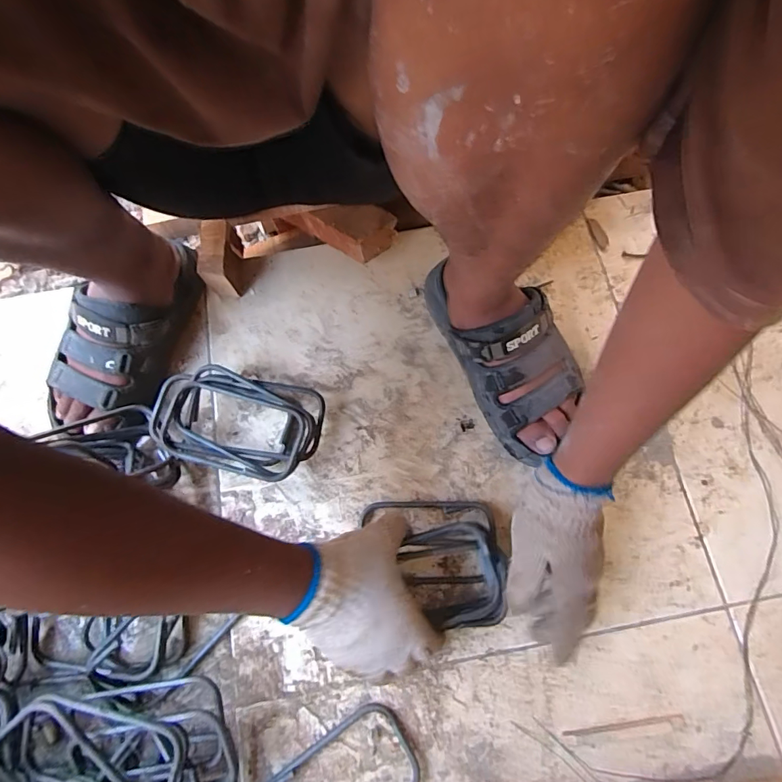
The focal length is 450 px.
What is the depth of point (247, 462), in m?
0.470
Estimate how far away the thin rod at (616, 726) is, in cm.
42.0
